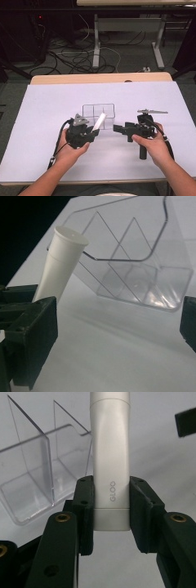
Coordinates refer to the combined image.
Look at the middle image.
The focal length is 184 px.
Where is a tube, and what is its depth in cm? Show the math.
Pixel: (61, 267)
Edge pixels: (45, 262), (72, 271)
Span in pixels = sqrt((72 - 45)^2 + (271 - 262)^2) = 28 px
Physical span ≈ 2.1 cm
Depth = focal length * physical span / span in pixels = 184 * 2.1 / 28 = 13.8 cm
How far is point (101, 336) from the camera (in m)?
0.231
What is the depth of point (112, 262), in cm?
15.8
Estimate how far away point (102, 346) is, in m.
0.221
